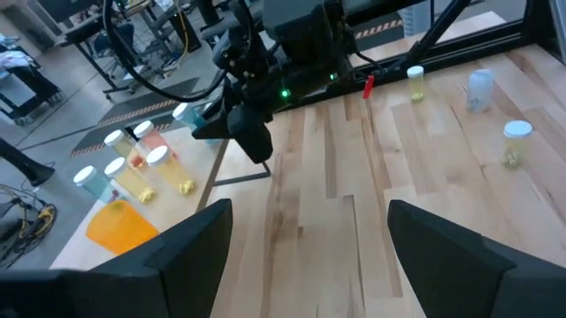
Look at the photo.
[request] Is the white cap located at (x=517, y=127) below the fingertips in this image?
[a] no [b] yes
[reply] [a]
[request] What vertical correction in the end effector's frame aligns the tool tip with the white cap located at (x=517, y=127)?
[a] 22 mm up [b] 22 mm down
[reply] [b]
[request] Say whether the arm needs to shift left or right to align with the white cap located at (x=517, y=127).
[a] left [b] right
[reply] [b]
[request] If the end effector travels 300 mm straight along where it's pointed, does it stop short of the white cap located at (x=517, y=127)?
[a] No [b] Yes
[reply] [a]
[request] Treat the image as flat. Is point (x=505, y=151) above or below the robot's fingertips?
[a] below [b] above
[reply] [b]
